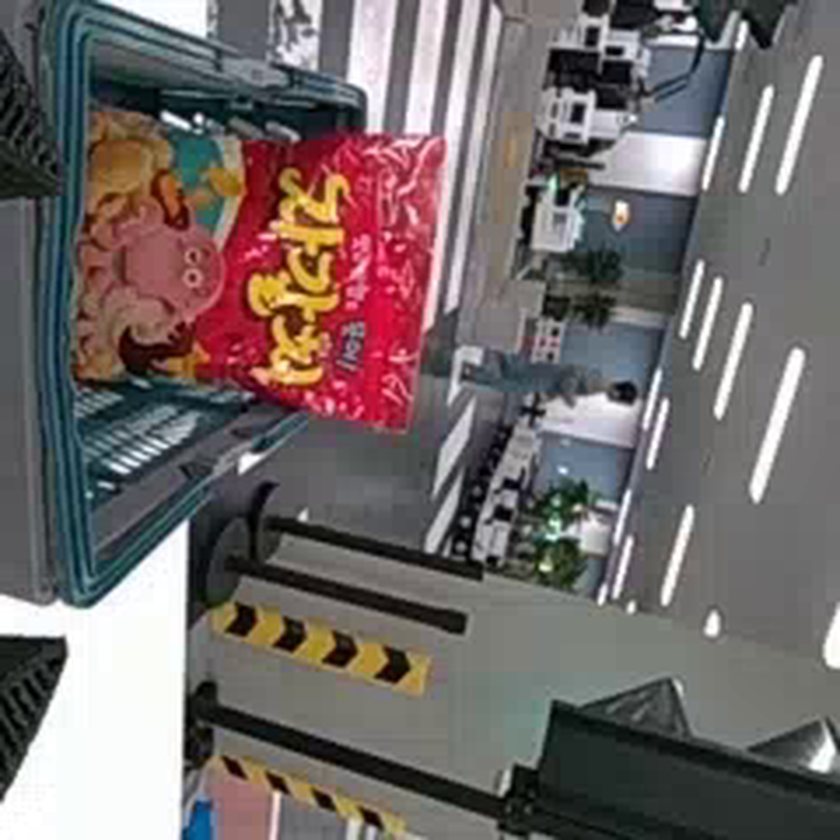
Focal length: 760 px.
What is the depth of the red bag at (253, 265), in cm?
44.1
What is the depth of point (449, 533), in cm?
909.5
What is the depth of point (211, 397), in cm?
48.8
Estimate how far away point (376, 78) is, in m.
3.187
